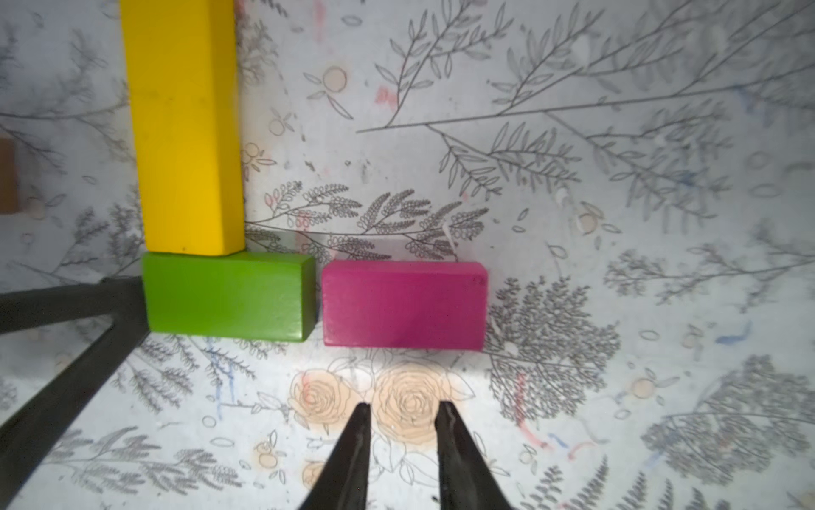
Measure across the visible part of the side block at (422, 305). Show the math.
Physical span ≈ 6.0 cm
Edge pixels: (322, 302), (487, 307)
Apparent span = √((487 - 322)² + (307 - 302)²) = 165 px
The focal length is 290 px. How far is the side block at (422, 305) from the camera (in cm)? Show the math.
Depth = focal length × physical span / apparent span = 290 × 6.0 / 165 = 10.5 cm
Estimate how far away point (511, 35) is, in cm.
9.9
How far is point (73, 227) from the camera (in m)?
0.119
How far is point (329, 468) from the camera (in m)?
0.067
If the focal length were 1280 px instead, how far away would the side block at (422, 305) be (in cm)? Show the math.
Depth = focal length × physical span / apparent span = 1280 × 6.0 / 165 = 46.5 cm
